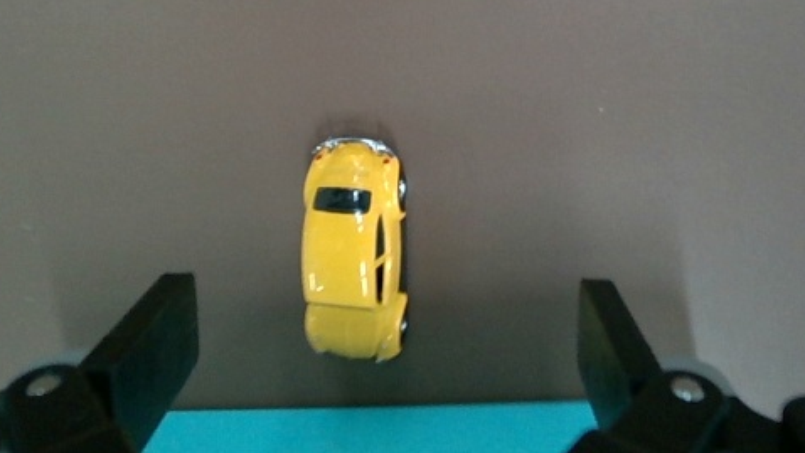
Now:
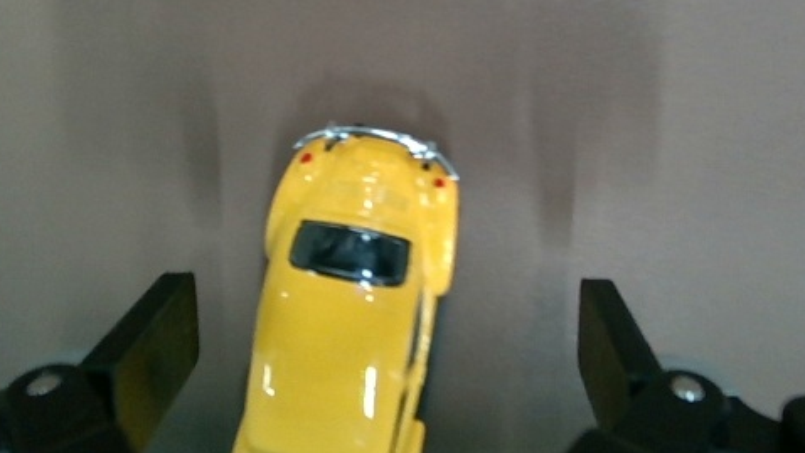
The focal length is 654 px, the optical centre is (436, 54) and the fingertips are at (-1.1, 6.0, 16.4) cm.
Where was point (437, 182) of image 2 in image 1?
[385, 161]
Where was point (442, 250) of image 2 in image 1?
[391, 194]
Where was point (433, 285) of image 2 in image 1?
[389, 213]
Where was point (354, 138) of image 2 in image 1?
[342, 144]
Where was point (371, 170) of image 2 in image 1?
[351, 159]
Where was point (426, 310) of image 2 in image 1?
[386, 224]
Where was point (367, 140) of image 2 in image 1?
[349, 144]
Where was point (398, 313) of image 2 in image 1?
[369, 227]
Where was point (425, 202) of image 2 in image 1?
[379, 171]
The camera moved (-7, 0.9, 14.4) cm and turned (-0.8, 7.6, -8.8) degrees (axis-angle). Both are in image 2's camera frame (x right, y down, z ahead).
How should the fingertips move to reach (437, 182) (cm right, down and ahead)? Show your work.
Same point in image 1: (385, 161)
Lens distortion: small
With the camera's turn undone = (385, 161) rotated by (0.8, -7.6, 8.8) degrees = (281, 138)
Shift in x = 281 − 437 = -156 px
Pixels from centre = 281 − 436 = -155 px
Depth = (focal length × move right − pixels from centre × move ahead) / shift = (654 × (-7) − (-155) × 14.4) / (-156) = (-4578 − (-2232)) / (-156) = -2346 / (-156) = 15.0 cm
Right of the camera = (x − centre x) × depth / focal length = (437 − 436) × 15.0 / 654 = 0.0 cm
Down from the camera = (y − centre y) × depth / focal length = (182 − 54) × 15.0 / 654 = 2.9 cm
From the fingertips = (right, down, depth) − fingertips = (0.0, 2.9, 15.0) − (-1.1, 6.0, 16.4) = (1.1, -3.1, -1.4) cm
Between the fingers? no
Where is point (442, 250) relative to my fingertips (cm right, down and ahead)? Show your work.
Same point in image 1: (391, 194)
Lens distortion: small
With the camera's turn undone = (391, 194) rotated by (0.8, -7.6, 8.8) degrees = (282, 172)
Shift in x = 282 − 442 = -160 px
Pixels from centre = 282 − 436 = -154 px
Depth = (focal length × move right − pixels from centre × move ahead) / shift = (654 × (-7) − (-154) × 14.4) / (-160) = (-4578 − (-2217.6)) / (-160) = -2360.4 / (-160) = 14.8 cm
Right of the camera = (x − centre x) × depth / focal length = (442 − 436) × 14.8 / 654 = 0.1 cm
Down from the camera = (y − centre y) × depth / focal length = (250 − 54) × 14.8 / 654 = 4.4 cm
From the fingertips = (right, down, depth) − fingertips = (0.1, 4.4, 14.8) − (-1.1, 6.0, 16.4) = (1.2, -1.6, -1.6) cm
Between the fingers? maybe
